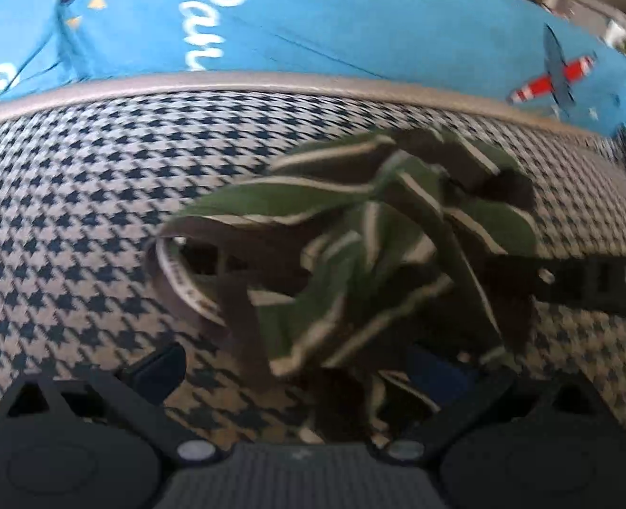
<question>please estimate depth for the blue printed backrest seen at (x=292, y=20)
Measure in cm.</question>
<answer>31.2</answer>
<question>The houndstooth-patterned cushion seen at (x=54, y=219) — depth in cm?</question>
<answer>21.3</answer>
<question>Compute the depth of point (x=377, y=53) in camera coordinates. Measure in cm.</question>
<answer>34.4</answer>
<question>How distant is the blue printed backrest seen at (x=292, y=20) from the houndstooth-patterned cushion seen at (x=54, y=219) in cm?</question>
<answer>29.6</answer>
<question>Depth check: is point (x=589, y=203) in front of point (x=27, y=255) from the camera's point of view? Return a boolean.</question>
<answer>false</answer>
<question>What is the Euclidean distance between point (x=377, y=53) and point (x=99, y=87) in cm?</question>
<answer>31.0</answer>
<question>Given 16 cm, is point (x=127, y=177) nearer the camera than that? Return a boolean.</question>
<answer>false</answer>
